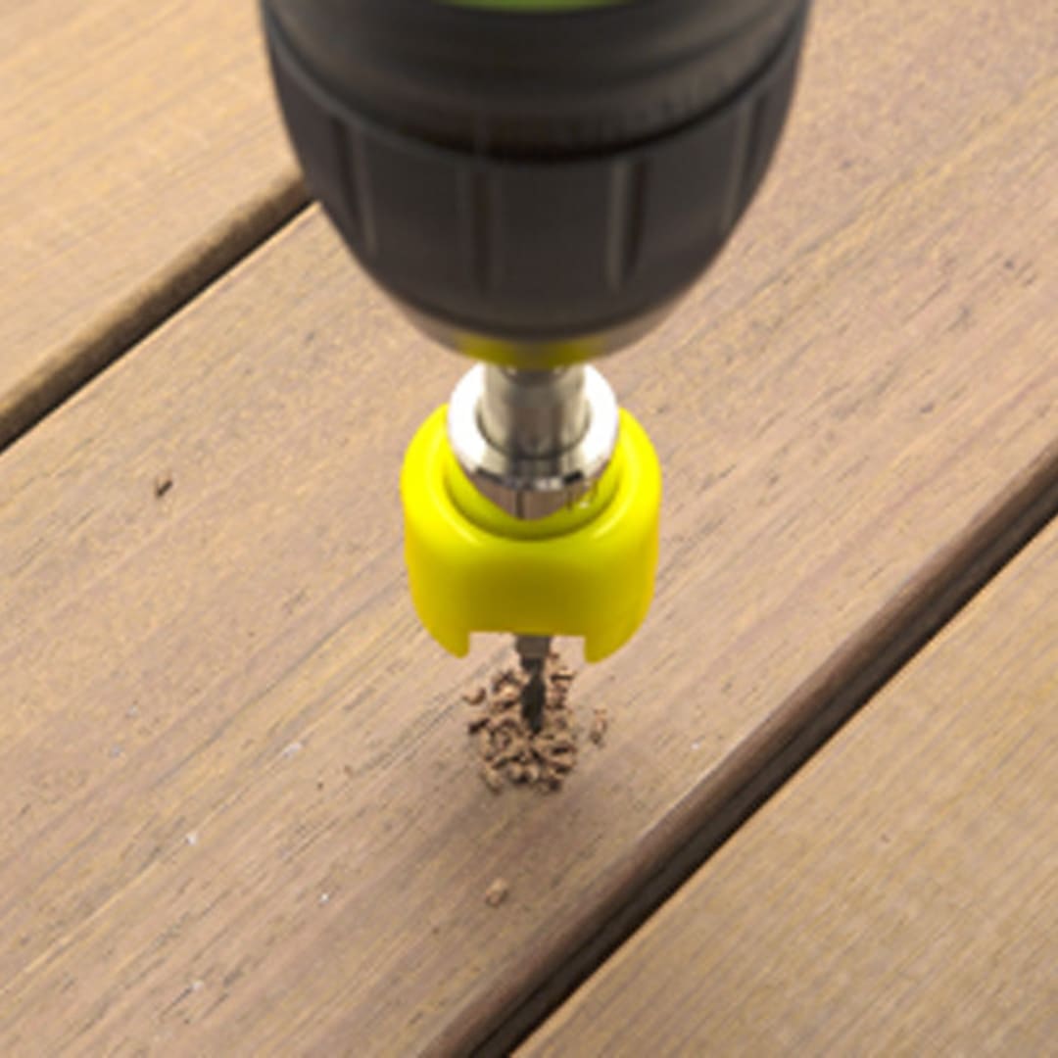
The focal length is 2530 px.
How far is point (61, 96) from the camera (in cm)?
38.8
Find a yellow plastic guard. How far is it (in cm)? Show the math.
Location: (530, 555)
Edge pixels: (406, 543), (657, 557)
Span in pixels = sqrt((657 - 406)**2 + (557 - 543)**2) = 251 px
Physical span ~ 3.0 cm
Distance = focal length * physical span / span in pixels = 2530 * 3.0 / 251 = 30.2 cm
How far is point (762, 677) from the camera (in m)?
0.339
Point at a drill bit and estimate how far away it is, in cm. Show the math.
Location: (536, 675)
Edge pixels: (532, 636), (534, 731)
Span in pixels = sqrt((534 - 532)**2 + (731 - 636)**2) = 95 px
Physical span ~ 1.2 cm
Distance = focal length * physical span / span in pixels = 2530 * 1.2 / 95 = 32.0 cm
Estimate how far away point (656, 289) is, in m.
0.250
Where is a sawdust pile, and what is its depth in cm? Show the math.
Location: (518, 738)
Edge pixels: (498, 793), (556, 653)
Span in pixels = sqrt((556 - 498)**2 + (793 - 653)**2) = 152 px
Physical span ~ 2.0 cm
Distance = focal length * physical span / span in pixels = 2530 * 2.0 / 152 = 33.3 cm
